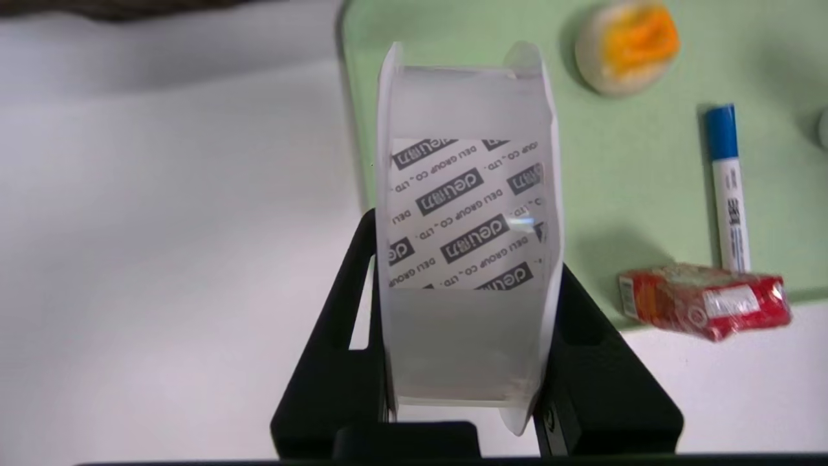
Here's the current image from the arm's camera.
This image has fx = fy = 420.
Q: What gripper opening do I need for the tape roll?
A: Measured across, the tape roll comes to 0.04 m.
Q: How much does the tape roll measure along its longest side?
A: The true length of the tape roll, not its pixel size, is 0.08 m.
